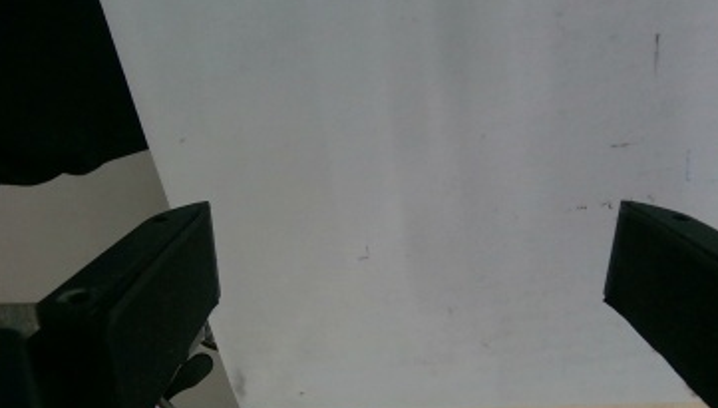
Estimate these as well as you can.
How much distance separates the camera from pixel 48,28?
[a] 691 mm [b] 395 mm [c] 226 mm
[c]
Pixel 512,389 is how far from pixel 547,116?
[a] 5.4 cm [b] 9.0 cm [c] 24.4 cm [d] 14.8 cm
[d]
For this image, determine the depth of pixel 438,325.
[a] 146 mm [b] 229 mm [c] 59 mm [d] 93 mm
[b]
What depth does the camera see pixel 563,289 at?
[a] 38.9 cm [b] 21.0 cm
[b]
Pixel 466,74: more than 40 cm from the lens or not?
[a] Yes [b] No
[b]
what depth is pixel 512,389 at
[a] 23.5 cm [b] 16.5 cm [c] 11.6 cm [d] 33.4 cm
[a]
